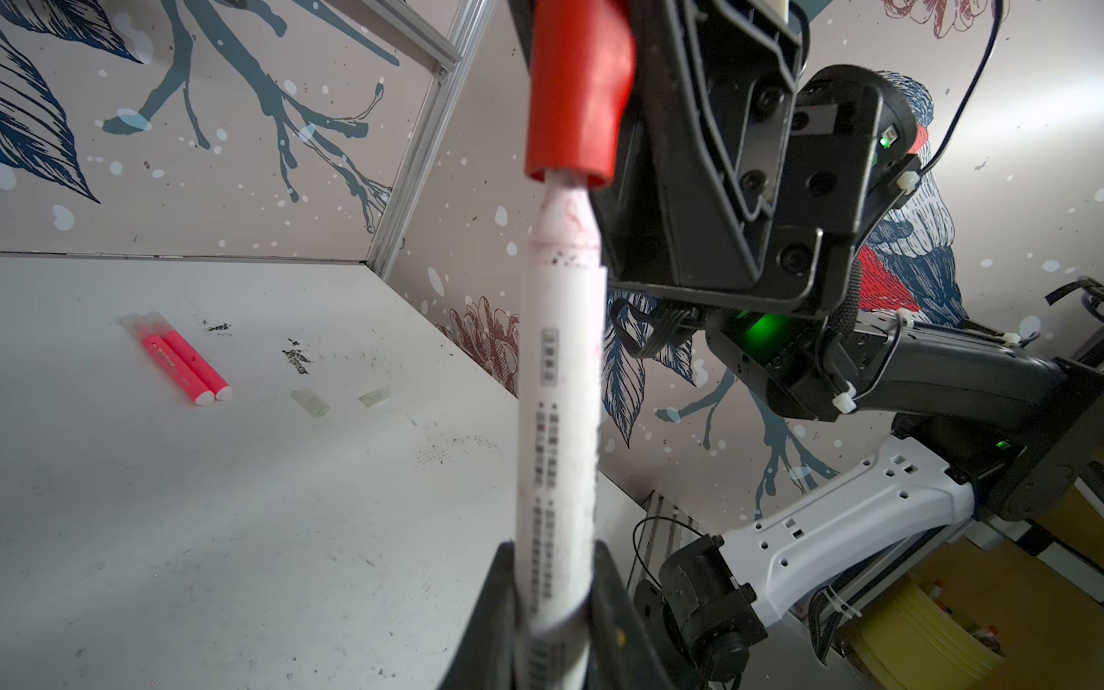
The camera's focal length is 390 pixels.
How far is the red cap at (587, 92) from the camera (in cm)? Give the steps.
True size ≈ 1.6 cm
Edge pixels: (531, 90), (629, 95)
Size in the image = √((629 − 531)² + (95 − 90)²) = 98 px
Depth = focal length × true size ÷ size in the image = 390 × 1.6 ÷ 98 = 6.4 cm
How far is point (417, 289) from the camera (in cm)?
85.5
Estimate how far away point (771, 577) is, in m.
0.326
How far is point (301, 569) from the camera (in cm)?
31.6
